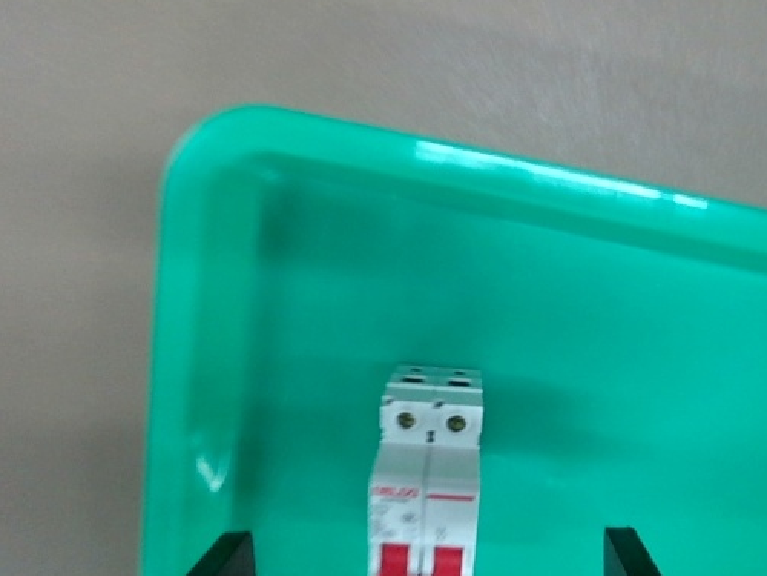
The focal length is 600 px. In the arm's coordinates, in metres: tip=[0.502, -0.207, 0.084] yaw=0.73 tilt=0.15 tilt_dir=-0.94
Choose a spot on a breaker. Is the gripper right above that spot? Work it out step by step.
Breaker: pixel (425, 470)
Spot straight below the gripper: (435, 484)
Offset right in the image: about -0.004 m
Offset up in the image: about 0.002 m
Image right, in the arm's axes = (cos(yaw), sin(yaw)) = (cos(0.73), sin(0.73)) = (0.745, 0.667)
Image up, in the arm's axes = (-sin(yaw), cos(yaw)) = (-0.667, 0.745)
Move = offset right * image right + offset up * image up = -0.004 * (0.745, 0.667) + 0.002 * (-0.667, 0.745) = (-0.004, -0.001) m
Goal = tip + move = (0.502, -0.207) + (-0.004, -0.001) = (0.498, -0.208) m
Length of the move = sqrt((-0.004)^2 + (-0.001)^2) = 0.004 m
Lined up (within 0.02 m)? 0.004 < 0.02, so yes
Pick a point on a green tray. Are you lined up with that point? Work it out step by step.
Green tray: pixel (721, 378)
Spot straight below the gripper: (435, 484)
Offset right in the image: about 0.116 m
Offset up in the image: about 0.013 m
Image right, in the arm's axes = (cos(yaw), sin(yaw)) = (cos(0.73), sin(0.73)) = (0.745, 0.667)
Image up, in the arm's axes = (-sin(yaw), cos(yaw)) = (-0.667, 0.745)
Move = offset right * image right + offset up * image up = 0.116 * (0.745, 0.667) + 0.013 * (-0.667, 0.745) = (0.078, 0.087) m
Goal = tip + move = (0.502, -0.207) + (0.078, 0.087) = (0.580, -0.120) m
Length of the move = sqrt(0.078^2 + 0.087^2) = 0.117 m
Lined up (within 0.02 m)? 0.117 >= 0.02, so no
